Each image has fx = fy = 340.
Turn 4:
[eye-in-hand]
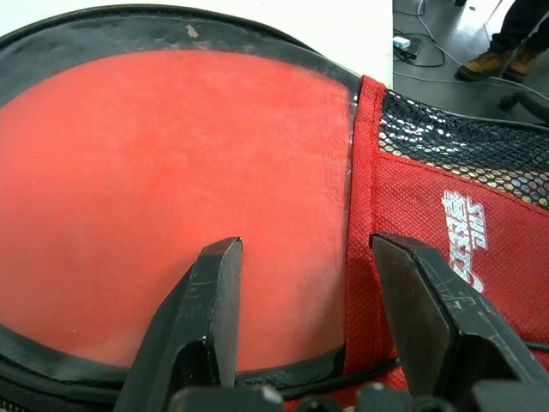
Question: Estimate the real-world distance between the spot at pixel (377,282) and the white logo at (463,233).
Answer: 0.042 m

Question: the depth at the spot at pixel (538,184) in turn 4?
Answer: 0.141 m

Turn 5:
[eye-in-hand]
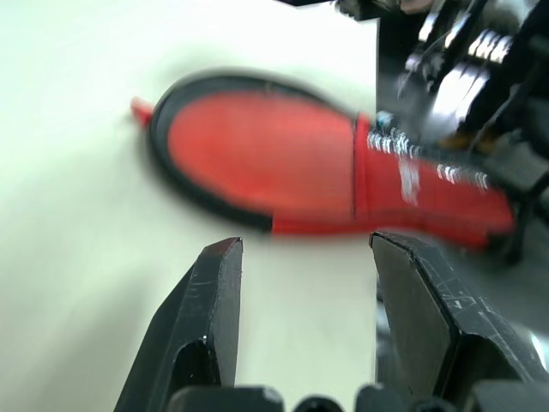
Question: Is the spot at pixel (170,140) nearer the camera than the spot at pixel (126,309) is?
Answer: no

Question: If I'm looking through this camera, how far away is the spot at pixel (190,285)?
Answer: 0.072 m

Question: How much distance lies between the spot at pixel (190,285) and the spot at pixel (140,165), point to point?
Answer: 0.145 m

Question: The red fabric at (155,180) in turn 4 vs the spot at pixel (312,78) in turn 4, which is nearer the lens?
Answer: the red fabric at (155,180) in turn 4

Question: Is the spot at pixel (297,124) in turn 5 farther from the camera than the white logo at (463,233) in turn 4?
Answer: yes

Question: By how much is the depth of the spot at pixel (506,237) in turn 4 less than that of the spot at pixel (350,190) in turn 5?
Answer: 0.096 m

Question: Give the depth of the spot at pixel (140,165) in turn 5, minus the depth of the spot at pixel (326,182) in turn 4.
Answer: 0.067 m

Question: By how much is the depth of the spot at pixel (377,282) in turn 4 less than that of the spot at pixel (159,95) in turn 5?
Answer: 0.136 m

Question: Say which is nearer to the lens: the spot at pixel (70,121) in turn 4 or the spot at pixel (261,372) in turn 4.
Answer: the spot at pixel (261,372) in turn 4

